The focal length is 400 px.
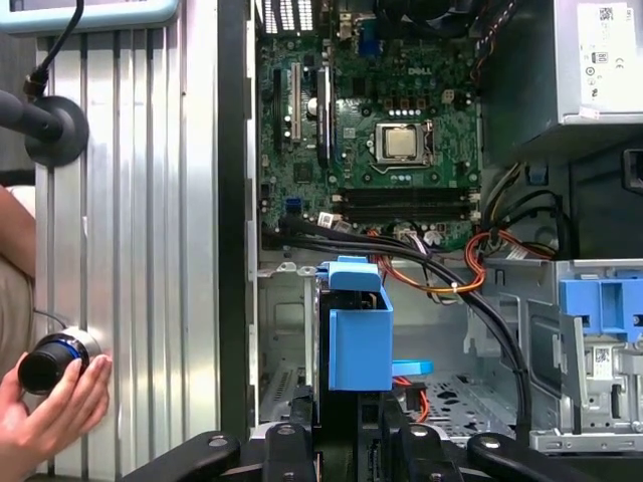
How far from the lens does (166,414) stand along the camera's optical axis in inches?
18.06

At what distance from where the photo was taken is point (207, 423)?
0.46 m

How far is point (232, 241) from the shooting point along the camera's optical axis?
0.942ft

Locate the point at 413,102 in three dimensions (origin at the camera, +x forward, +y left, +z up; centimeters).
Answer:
(44.4, -10.3, 16.1)

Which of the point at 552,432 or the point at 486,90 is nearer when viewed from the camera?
the point at 552,432

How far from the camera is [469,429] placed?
324 millimetres

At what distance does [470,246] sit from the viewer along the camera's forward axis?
412 mm

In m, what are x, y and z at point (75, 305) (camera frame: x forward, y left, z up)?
(0.460, 0.287, -0.070)

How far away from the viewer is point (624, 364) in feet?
0.95

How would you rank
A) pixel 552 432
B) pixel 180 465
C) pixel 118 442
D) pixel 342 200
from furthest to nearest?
pixel 118 442 > pixel 342 200 > pixel 552 432 > pixel 180 465

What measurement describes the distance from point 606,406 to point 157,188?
18.79 inches

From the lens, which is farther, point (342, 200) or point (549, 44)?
point (342, 200)

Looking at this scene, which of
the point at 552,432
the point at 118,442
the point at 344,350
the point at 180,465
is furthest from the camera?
the point at 118,442

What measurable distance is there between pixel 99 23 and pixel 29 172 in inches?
17.24

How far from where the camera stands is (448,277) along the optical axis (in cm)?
36.8

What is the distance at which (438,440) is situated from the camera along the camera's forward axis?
10.3 centimetres

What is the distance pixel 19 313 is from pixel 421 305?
59.1 centimetres

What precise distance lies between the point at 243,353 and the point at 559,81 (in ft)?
1.03

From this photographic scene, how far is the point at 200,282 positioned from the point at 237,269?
0.19m

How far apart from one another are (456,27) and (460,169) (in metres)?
0.14

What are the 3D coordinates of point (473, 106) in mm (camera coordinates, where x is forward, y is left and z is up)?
(444, -171, 157)

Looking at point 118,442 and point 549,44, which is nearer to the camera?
point 549,44

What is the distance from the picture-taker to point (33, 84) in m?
0.44
